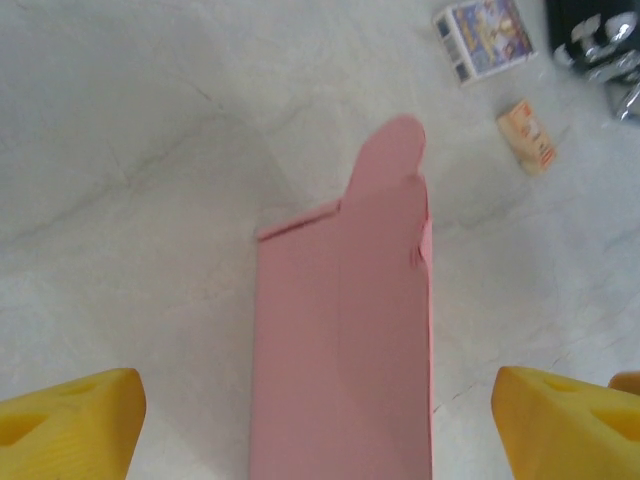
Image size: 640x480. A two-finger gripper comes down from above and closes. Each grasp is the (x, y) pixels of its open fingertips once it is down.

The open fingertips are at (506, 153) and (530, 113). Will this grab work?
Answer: Yes

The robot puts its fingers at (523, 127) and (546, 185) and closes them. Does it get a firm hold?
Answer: No

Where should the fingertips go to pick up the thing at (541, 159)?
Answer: [[501, 96], [546, 177]]

